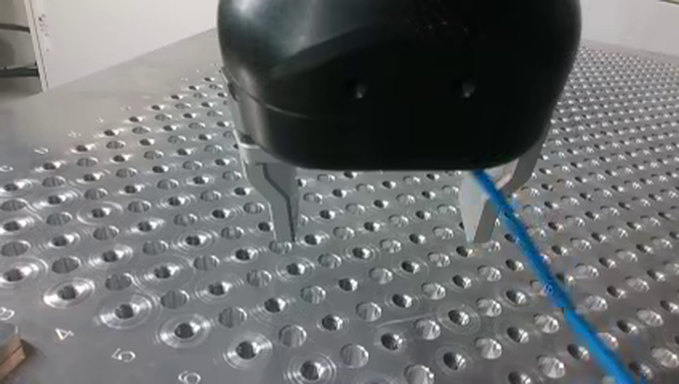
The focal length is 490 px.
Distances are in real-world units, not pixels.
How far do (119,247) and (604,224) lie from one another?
216 millimetres

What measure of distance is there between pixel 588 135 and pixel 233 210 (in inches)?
10.26

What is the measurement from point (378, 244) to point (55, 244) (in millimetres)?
119

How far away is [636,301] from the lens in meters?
0.19

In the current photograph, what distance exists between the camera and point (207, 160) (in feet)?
0.77

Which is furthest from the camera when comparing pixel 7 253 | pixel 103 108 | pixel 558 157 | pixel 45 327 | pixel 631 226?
pixel 558 157

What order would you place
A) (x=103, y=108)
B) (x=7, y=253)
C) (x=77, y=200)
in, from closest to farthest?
(x=7, y=253), (x=77, y=200), (x=103, y=108)

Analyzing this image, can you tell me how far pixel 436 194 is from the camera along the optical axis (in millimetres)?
240

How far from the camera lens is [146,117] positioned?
26.6cm

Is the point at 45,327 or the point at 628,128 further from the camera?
the point at 628,128

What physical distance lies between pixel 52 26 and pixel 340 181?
1.53 meters

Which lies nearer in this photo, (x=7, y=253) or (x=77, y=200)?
(x=7, y=253)

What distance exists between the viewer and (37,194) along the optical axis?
0.19m

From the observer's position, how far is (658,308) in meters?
0.19

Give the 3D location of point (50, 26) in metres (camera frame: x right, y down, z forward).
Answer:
(-0.851, -0.523, 1.407)

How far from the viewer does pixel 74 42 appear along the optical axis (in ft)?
4.63

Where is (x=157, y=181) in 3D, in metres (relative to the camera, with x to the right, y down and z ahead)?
(-0.082, -0.011, 0.214)

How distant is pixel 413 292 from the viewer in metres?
0.18

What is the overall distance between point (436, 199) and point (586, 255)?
70 mm

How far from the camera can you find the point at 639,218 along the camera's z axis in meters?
0.25

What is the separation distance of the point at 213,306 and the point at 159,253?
0.03 meters

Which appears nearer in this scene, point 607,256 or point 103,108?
point 607,256

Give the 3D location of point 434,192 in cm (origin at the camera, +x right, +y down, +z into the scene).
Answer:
(4.4, -0.7, 24.1)
